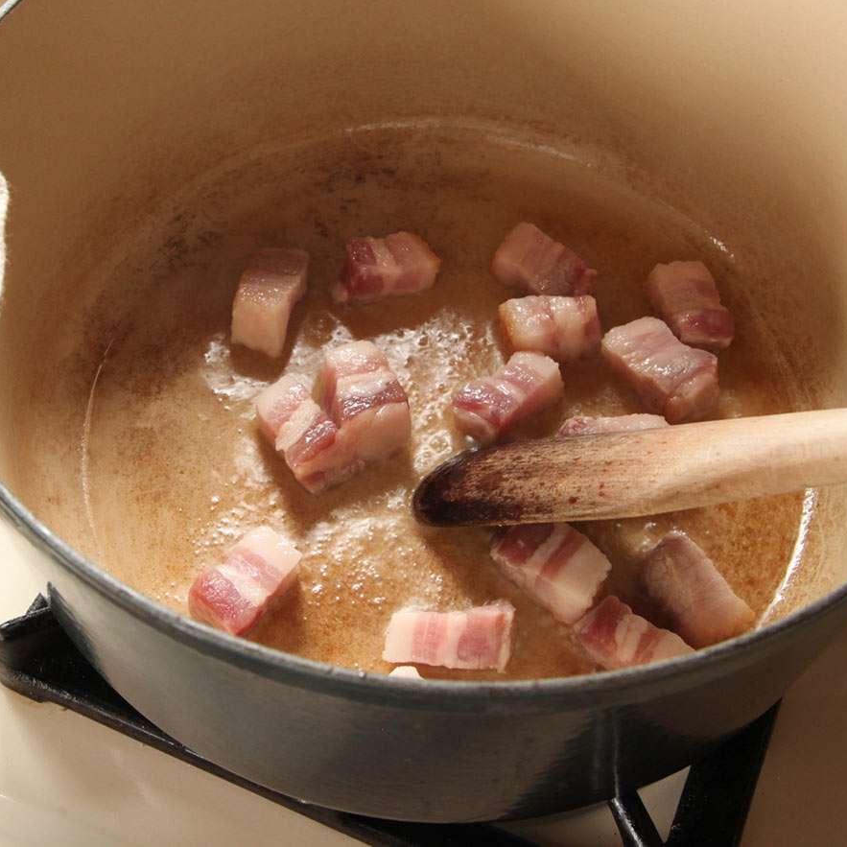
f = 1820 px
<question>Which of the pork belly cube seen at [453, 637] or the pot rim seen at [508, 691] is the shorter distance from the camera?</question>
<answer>In this photo, of the pork belly cube seen at [453, 637] and the pot rim seen at [508, 691], the one closer to the camera is the pot rim.</answer>
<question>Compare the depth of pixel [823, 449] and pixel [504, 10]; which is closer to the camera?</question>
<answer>Out of pixel [823, 449] and pixel [504, 10], closest to the camera is pixel [823, 449].</answer>
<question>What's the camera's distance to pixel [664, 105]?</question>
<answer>Pixel [664, 105] appears at a camera distance of 26.2 inches.</answer>
